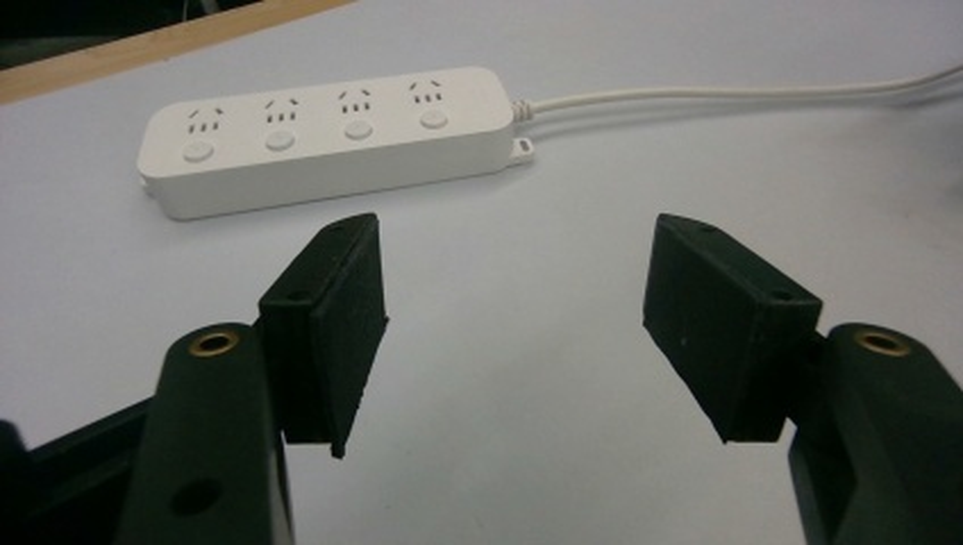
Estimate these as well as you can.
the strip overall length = 20.1 cm
